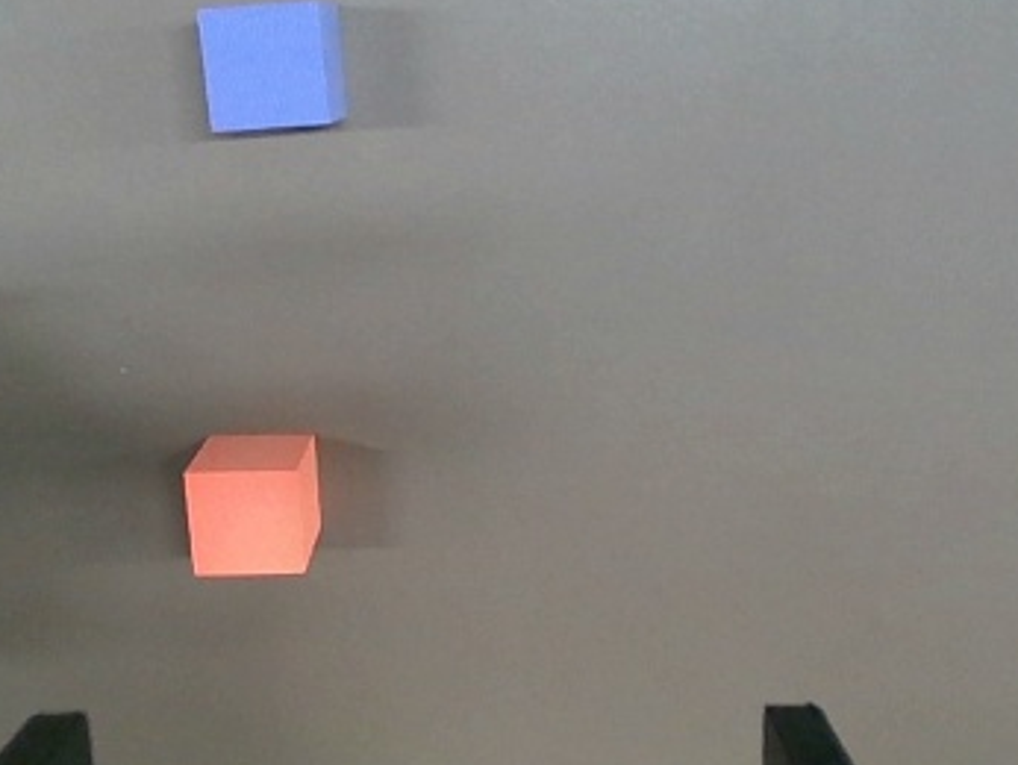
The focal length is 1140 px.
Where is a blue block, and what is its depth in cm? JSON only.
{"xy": [272, 57], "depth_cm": 56.4}
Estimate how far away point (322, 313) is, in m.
0.648
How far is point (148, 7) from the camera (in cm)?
60.8
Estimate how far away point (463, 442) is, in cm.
66.5
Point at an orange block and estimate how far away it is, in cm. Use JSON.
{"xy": [251, 486], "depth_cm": 61.5}
